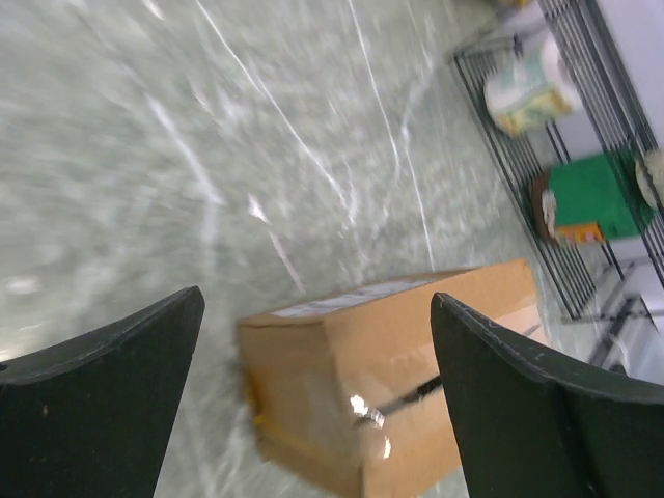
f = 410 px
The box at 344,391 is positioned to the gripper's right.
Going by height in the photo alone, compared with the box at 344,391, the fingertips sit higher.
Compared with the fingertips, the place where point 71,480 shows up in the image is lower.
